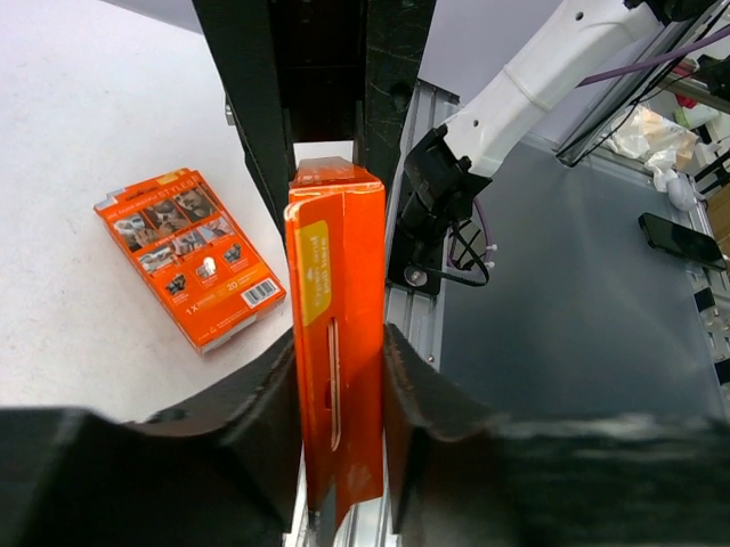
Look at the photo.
Query: Compute the depth of the spot at pixel (58, 354) in camera coordinates.
Result: 40.8 cm
Query: Compute the depth of the spot at pixel (584, 138) in camera coordinates.
Result: 73.9 cm
Query: Compute the depth of the spot at pixel (375, 431) in camera coordinates.
Result: 13.1 cm
